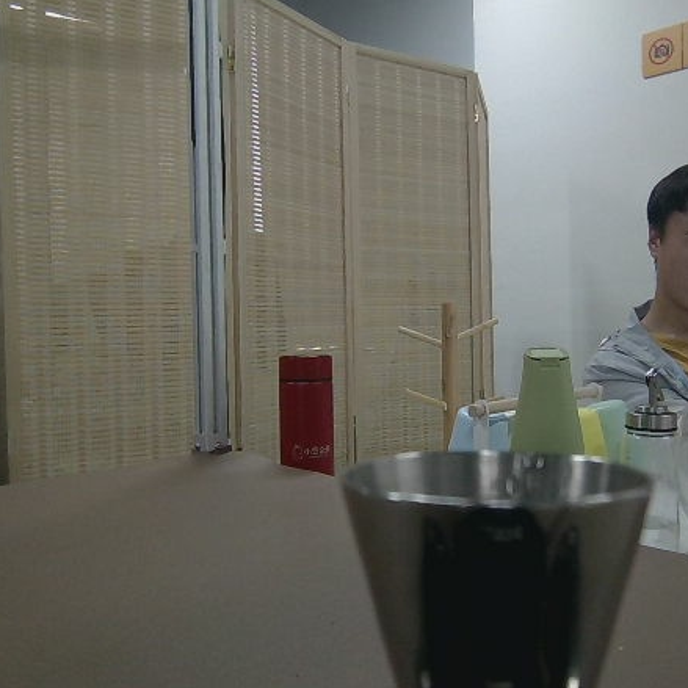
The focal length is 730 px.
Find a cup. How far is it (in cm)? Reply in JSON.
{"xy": [496, 554], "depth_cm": 20.9}
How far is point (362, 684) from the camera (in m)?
0.32
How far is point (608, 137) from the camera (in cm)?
257.9
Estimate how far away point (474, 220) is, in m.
2.00
